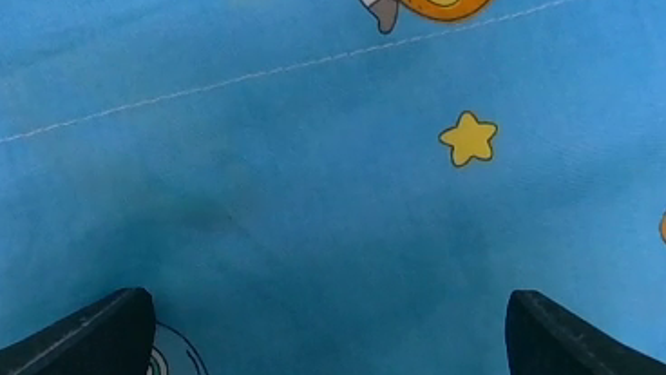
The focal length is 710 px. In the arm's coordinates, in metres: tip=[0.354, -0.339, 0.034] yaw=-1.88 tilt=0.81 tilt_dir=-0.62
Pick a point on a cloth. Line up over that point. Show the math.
Cloth: at (625, 80)
Spot straight below the gripper: (319, 295)
Offset right in the image ≈ 0.074 m
Offset up in the image ≈ 0.049 m
Image right, in the arm's axes = (cos(yaw), sin(yaw)) = (cos(-1.88), sin(-1.88)) = (-0.304, -0.953)
Image up, in the arm's axes = (-sin(yaw), cos(yaw)) = (0.953, -0.304)
Move = offset right * image right + offset up * image up = 0.074 * (-0.304, -0.953) + 0.049 * (0.953, -0.304) = (0.024, -0.085) m
Target = tip + move = (0.354, -0.339) + (0.024, -0.085) = (0.378, -0.424) m
Distance to move = sqrt(0.024^2 + (-0.085)^2) = 0.088 m
Lined up before the move (within 0.02 m)? 0.088 >= 0.02, so no
